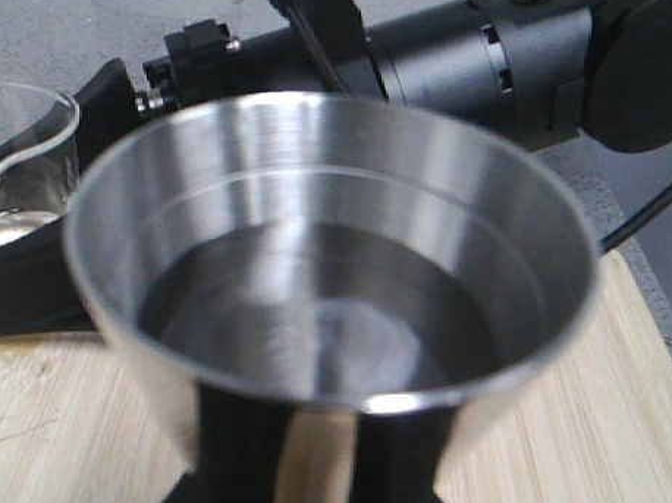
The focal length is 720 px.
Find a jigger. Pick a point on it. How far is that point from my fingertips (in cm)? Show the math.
Where the fingertips would meet: at (300, 485), depth ≈ 11.6 cm
Jigger: at (329, 280), depth ≈ 9.2 cm
Forward = object depth − fingertip depth = 9.2 − 11.6 = -2.4 cm
Right of the fingertips ≈ 0.4 cm
Down from the fingertips ≈ -3.3 cm
Straight-line distance = √(forward² + right² + down²) = √((-2.4)² + 0.4² + (-3.3)²) = 4.1 cm
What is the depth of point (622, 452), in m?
0.216
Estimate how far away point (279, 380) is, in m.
0.091
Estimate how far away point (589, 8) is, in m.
0.225
